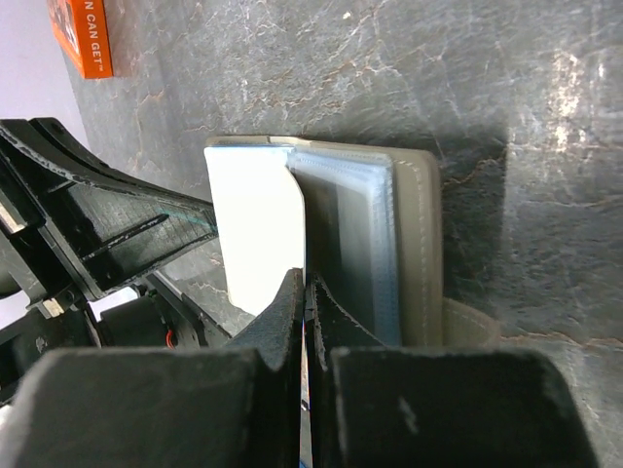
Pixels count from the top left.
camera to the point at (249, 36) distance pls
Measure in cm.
16.4 centimeters.

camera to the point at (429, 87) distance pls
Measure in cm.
10.6 centimeters.

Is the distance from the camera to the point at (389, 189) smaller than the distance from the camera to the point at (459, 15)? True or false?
False.

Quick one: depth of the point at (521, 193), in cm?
9.5 centimeters.

